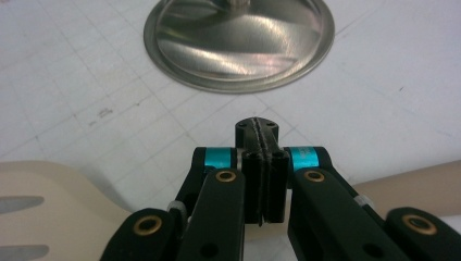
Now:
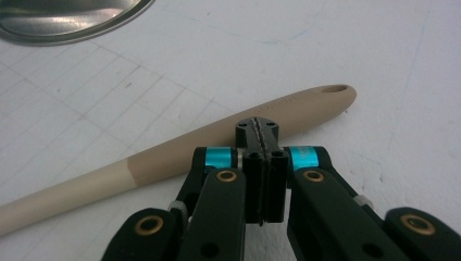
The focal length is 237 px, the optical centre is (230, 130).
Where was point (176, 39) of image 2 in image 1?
[363, 121]
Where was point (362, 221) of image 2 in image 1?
on the gripper
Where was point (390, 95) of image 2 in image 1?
out of view
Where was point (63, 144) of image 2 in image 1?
hidden
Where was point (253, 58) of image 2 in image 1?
out of view
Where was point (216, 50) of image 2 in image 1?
[421, 153]
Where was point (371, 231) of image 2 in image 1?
on the gripper
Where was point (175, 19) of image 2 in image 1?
[357, 87]
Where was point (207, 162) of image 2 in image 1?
on the gripper
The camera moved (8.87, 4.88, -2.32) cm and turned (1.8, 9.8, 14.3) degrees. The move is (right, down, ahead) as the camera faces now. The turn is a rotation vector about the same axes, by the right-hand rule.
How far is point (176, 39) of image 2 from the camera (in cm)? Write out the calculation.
Same point in image 1: (363, 121)
Lens distortion: small
Corrected for the turn = (363, 121) rotated by (-1.8, -9.8, -14.3) degrees = (309, 103)
Disparity in x = 309 − 176 = 133 px
Pixels from centre = 309 − 230 = 79 px
Depth = (focal length × move right − pixels from centre × move ahead) / disparity = (237 × 8.87 − 79 × (-2.32)) / 133 = (2102.19 − (-183.28)) / 133 = 2285.47 / 133 = 17.2 cm
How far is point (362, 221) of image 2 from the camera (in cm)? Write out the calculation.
Same point in image 1: it moves with the camera, so can't triangulate
Depth by eye ≈ 4.9 cm
